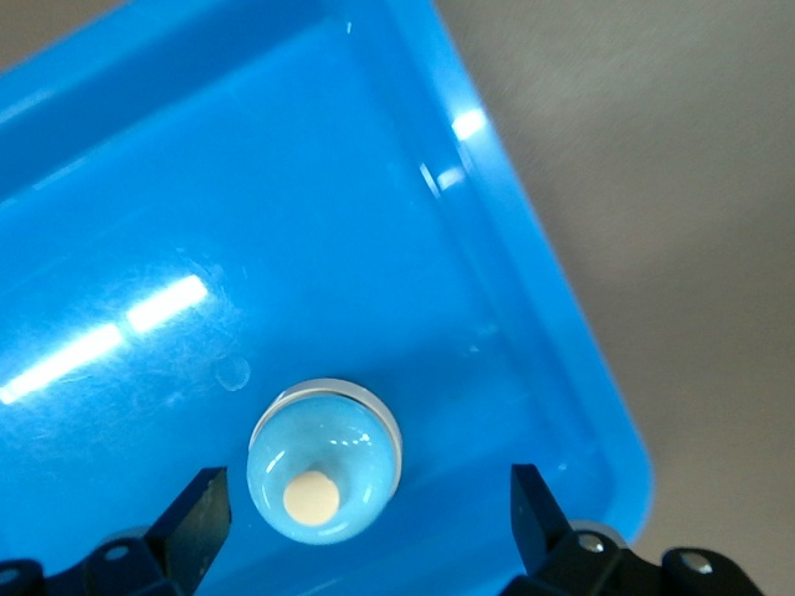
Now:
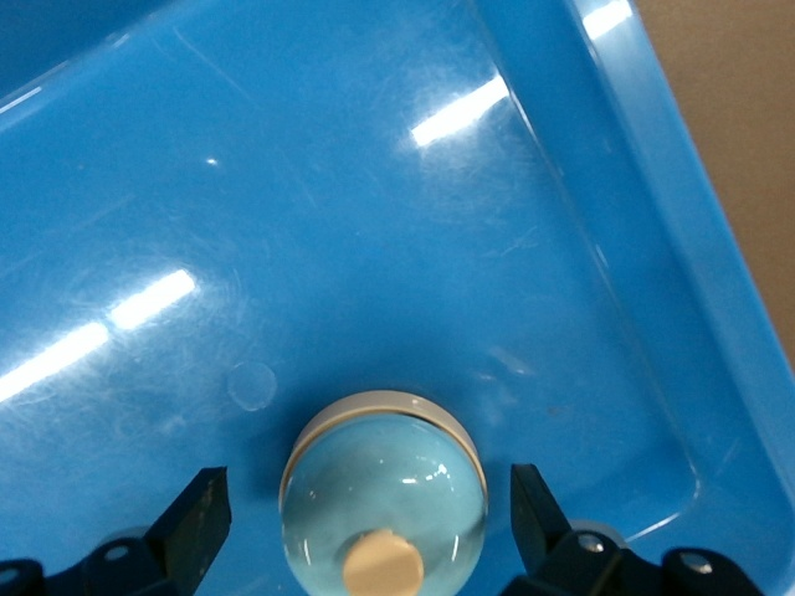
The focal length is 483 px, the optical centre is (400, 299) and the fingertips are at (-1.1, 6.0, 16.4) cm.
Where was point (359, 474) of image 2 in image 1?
[303, 435]
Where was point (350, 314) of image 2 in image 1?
[306, 322]
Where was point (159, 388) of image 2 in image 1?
[165, 372]
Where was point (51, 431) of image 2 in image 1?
[86, 402]
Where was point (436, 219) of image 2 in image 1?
[370, 253]
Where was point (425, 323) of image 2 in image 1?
[361, 329]
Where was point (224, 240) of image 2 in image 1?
[215, 265]
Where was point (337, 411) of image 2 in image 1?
[292, 391]
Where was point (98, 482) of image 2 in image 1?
[119, 440]
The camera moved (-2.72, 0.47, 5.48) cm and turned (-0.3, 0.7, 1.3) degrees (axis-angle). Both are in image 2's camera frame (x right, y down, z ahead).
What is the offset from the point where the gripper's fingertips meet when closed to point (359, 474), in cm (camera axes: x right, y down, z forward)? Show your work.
Same point in image 1: (303, 435)
Lens distortion: small
Without the rotation = (303, 435) rotated by (0.3, -0.7, -1.3) degrees = (300, 435)
Disparity in x = 300 - 359 = -59 px
Pixels from centre = 300 - 400 = -100 px
Depth = (focal length * move right - pixels from centre * move ahead) / disparity = (483 * (-2.72) - (-100) * 5.48) / (-59) = (-1313.76 - (-548)) / (-59) = -765.76 / (-59) = 13.0 cm
Right of the camera = (x - centre x) * depth / focal length = (359 - 400) * 13.0 / 483 = -1.1 cm
Down from the camera = (y - centre y) * depth / focal length = (474 - 299) * 13.0 / 483 = 4.7 cm
Offset = (right, down, depth) - fingertips = (-1.1, 4.7, 13.0) - (-1.1, 6.0, 16.4) = (0.0, -1.3, -3.4) cm
If I closed now, would that point be between the fingertips? maybe
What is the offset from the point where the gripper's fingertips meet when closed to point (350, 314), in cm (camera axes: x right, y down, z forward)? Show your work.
Same point in image 1: (306, 322)
Lens distortion: small
Without the rotation = (306, 322) rotated by (0.3, -0.7, -1.3) degrees = (300, 322)
Disparity in x = 300 - 350 = -50 px
Pixels from centre = 300 - 400 = -100 px
Depth = (focal length * move right - pixels from centre * move ahead) / disparity = (483 * (-2.72) - (-100) * 5.48) / (-50) = (-1313.76 - (-548)) / (-50) = -765.76 / (-50) = 15.3 cm
Right of the camera = (x - centre x) * depth / focal length = (350 - 400) * 15.3 / 483 = -1.6 cm
Down from the camera = (y - centre y) * depth / focal length = (314 - 299) * 15.3 / 483 = 0.5 cm
Offset = (right, down, depth) - fingertips = (-1.6, 0.5, 15.3) - (-1.1, 6.0, 16.4) = (-0.5, -5.5, -1.1) cm
If I closed now, would that point be between the fingertips? no
